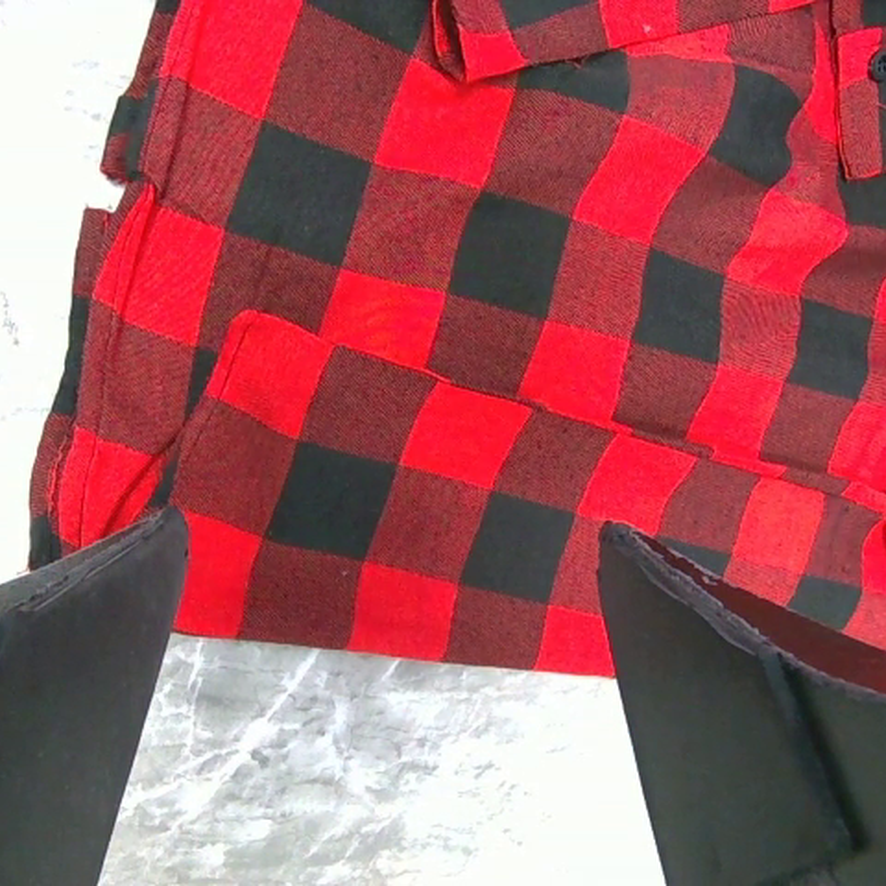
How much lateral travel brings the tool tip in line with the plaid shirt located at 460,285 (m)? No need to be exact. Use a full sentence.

The side-to-side move that centers the gripper on the plaid shirt located at 460,285 is 0.02 m right.

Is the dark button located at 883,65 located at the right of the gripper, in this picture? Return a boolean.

true

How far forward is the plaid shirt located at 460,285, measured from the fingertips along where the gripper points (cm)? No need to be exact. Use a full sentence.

Along the tool axis, the plaid shirt located at 460,285 sits beyond the tool tip by 13 cm.

